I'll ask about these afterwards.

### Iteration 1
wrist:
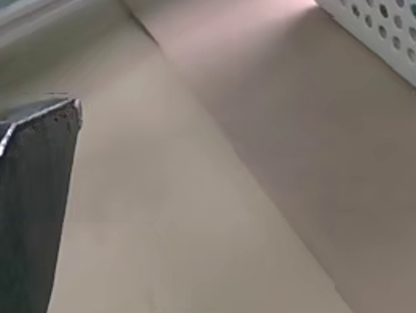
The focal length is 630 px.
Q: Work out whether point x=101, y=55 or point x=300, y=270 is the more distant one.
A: point x=101, y=55
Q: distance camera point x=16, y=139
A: around 8 centimetres
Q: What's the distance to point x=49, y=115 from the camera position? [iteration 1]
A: around 9 centimetres
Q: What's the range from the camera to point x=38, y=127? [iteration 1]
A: around 8 centimetres

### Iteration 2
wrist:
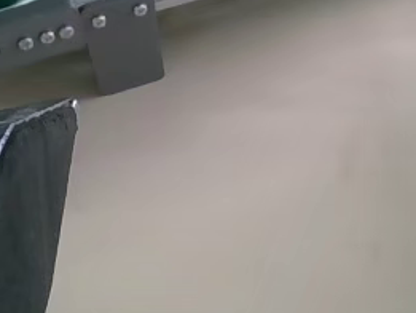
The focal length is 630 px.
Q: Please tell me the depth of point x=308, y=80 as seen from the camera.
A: around 36 centimetres
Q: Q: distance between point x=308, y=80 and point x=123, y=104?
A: around 11 centimetres
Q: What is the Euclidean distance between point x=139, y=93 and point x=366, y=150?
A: around 13 centimetres
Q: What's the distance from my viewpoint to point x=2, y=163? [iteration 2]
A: around 7 centimetres
